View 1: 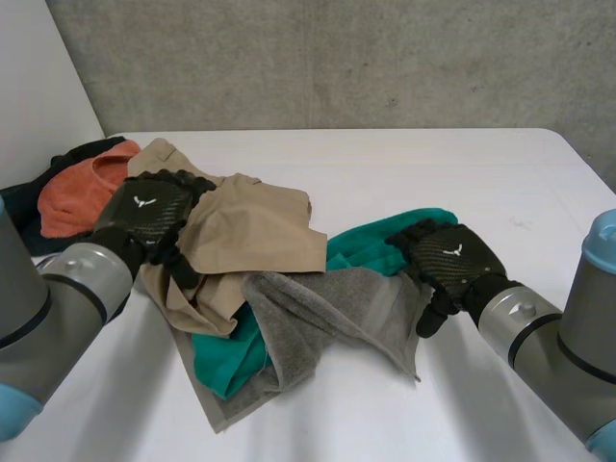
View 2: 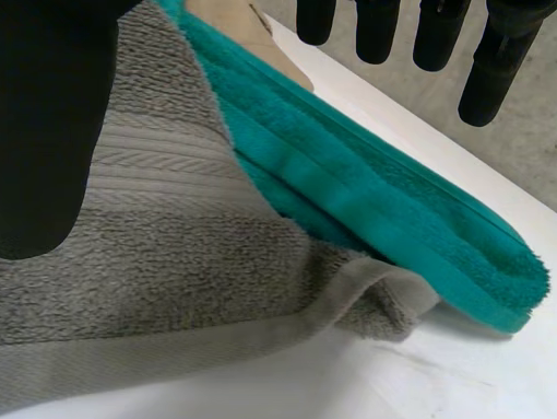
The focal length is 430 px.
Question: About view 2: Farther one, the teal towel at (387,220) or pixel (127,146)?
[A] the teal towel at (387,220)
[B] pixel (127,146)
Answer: A

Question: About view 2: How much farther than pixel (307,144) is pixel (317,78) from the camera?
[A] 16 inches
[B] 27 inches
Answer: A

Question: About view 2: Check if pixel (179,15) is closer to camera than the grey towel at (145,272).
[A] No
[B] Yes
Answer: A

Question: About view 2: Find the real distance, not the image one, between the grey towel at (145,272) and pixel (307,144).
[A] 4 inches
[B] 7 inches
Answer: A

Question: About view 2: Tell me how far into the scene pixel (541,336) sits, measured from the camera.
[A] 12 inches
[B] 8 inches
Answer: A

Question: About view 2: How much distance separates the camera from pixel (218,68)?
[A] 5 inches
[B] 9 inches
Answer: B

